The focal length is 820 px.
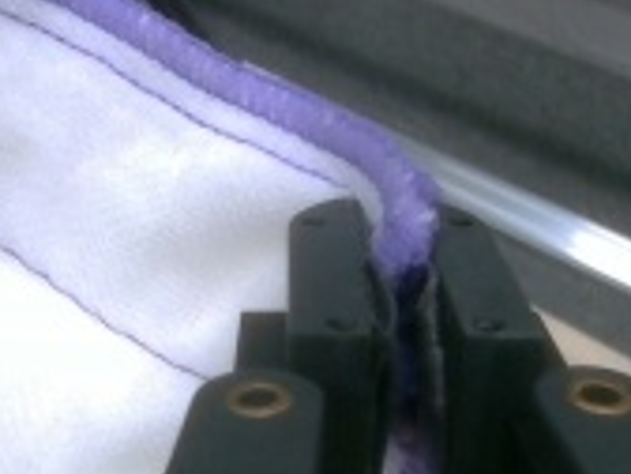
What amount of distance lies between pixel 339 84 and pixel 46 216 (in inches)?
53.79

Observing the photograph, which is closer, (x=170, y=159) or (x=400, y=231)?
(x=400, y=231)

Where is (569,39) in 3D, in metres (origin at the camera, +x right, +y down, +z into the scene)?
(0.478, -0.373, 1.538)

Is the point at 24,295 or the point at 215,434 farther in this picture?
the point at 24,295

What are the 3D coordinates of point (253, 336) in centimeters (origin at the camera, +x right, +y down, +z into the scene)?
(-0.6, 1.0, 8.4)

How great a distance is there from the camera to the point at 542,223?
1216mm

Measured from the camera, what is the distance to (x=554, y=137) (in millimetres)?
1373

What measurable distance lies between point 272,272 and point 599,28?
160.0 cm

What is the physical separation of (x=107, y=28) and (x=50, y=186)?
0.026 metres

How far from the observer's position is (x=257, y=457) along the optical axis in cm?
6.2

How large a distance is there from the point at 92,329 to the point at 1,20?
1.95 inches

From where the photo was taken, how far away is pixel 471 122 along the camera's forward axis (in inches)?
55.02

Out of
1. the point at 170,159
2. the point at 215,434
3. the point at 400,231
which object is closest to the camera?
the point at 215,434

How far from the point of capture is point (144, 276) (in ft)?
0.404

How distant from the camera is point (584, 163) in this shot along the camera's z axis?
1336mm

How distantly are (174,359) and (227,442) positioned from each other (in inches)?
2.35

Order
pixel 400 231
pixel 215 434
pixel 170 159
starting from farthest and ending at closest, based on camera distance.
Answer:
pixel 170 159 > pixel 400 231 > pixel 215 434

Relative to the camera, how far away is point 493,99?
143.3cm

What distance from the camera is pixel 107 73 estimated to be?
12.2cm

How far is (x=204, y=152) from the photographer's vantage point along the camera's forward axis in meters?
0.117

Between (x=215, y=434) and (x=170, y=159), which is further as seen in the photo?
(x=170, y=159)

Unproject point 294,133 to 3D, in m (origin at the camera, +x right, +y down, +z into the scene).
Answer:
(-0.003, -0.014, 0.112)

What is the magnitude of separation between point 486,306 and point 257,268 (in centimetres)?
4.3
